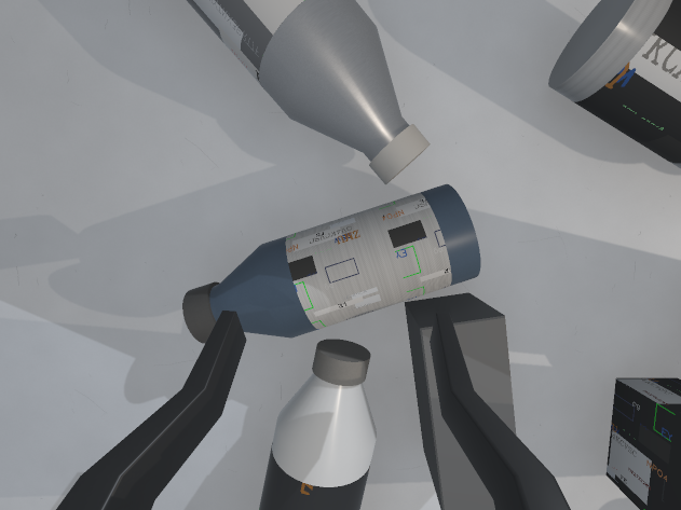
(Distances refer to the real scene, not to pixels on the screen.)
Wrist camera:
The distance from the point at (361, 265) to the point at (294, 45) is 10 cm.
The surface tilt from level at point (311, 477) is 8 degrees.
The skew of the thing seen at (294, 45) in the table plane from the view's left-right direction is 48 degrees.
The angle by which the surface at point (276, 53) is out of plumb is 55 degrees.
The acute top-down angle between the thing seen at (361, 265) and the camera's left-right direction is 19 degrees.
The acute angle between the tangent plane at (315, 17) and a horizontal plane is 7 degrees.
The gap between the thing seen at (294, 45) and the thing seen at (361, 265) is 1 cm.
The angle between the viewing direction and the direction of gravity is 6 degrees.
